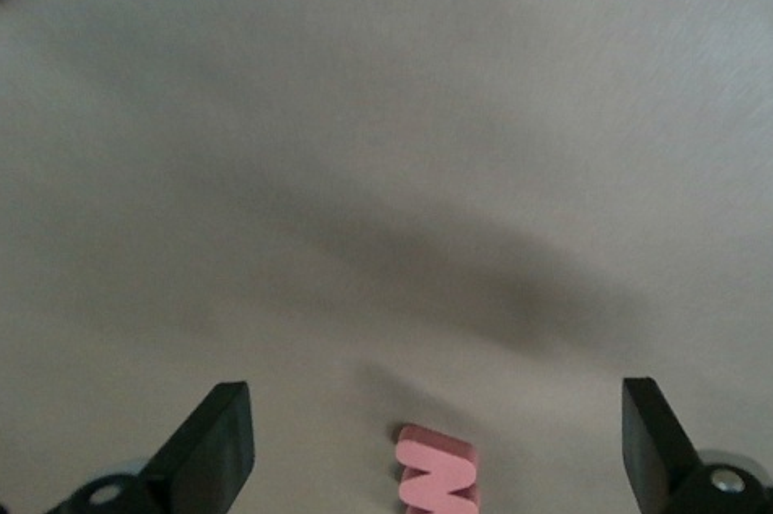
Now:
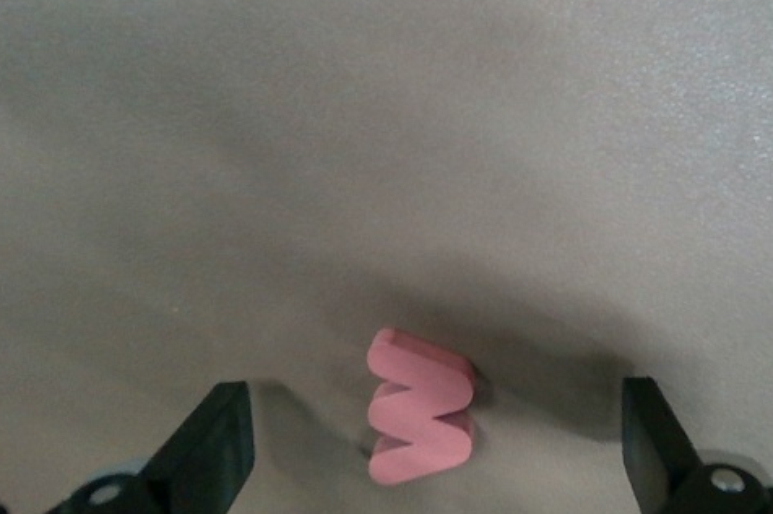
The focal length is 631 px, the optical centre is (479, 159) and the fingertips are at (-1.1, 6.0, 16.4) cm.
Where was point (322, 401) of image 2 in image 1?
[363, 480]
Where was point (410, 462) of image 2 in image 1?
out of view
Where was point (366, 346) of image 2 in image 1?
[393, 440]
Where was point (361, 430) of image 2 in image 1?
[394, 501]
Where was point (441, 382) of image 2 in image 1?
[453, 466]
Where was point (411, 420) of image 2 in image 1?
[431, 495]
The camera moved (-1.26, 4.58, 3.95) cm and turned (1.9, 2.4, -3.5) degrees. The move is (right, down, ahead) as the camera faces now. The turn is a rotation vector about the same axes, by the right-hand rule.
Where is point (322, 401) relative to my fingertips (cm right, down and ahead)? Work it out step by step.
Match in image 1: (363, 480)
Lens distortion: small
With the camera's turn undone = (363, 480) rotated by (-1.9, -2.4, 3.5) degrees = (313, 501)
Parallax in y = 501 - 401 = 100 px
Pixels from centre = 501 - 159 = 342 px
Depth = (focal length * move down - pixels from centre * move ahead) / parallax = (631 * 4.58 - 342 * 3.95) / 100 = (2889.98 - 1350.9) / 100 = 1539.08 / 100 = 15.4 cm
Right of the camera = (x - centre x) * depth / focal length = (322 - 479) * 15.4 / 631 = -3.8 cm
Down from the camera = (y - centre y) * depth / focal length = (401 - 159) * 15.4 / 631 = 5.9 cm
Offset = (right, down, depth) - fingertips = (-3.8, 5.9, 15.4) - (-1.1, 6.0, 16.4) = (-2.7, -0.1, -1.0) cm
Between the fingers? maybe
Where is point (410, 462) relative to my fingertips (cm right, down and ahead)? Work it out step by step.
Match in image 1: out of view, so can't triangulate
Depth ~ 14.5 cm
Right of the camera = (x - centre x) * depth / focal length = (410 - 479) * 14.5 / 631 = -1.6 cm
Down from the camera = (y - centre y) * depth / focal length = (462 - 159) * 14.5 / 631 = 7.0 cm
Offset = (right, down, depth) - fingertips = (-1.6, 7.0, 14.5) - (-1.1, 6.0, 16.4) = (-0.5, 1.0, -1.9) cm
Between the fingers? yes
